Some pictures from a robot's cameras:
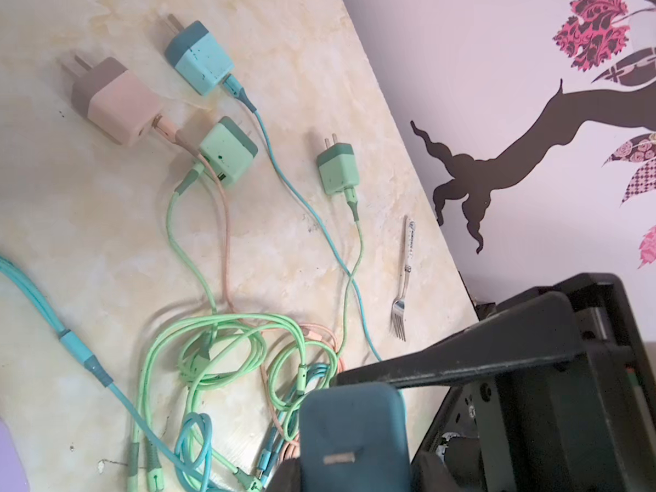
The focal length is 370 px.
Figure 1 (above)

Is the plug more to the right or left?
left
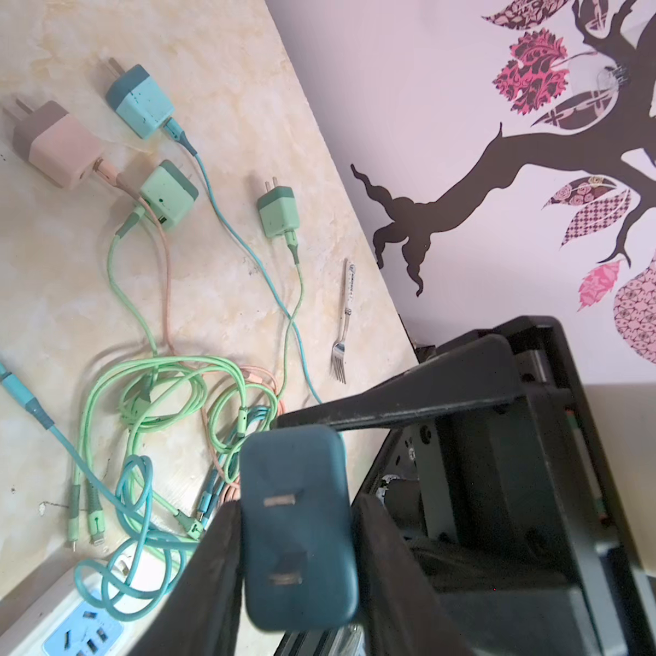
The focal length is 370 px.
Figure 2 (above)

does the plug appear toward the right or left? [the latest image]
left
